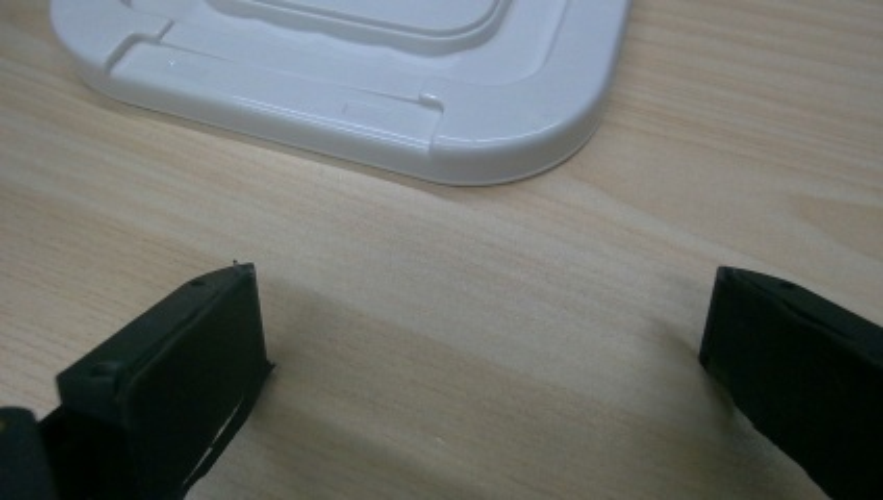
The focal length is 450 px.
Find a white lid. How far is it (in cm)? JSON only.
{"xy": [446, 90], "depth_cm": 11.6}
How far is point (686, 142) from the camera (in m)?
0.123
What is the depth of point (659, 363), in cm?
9.6
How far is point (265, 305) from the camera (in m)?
0.103
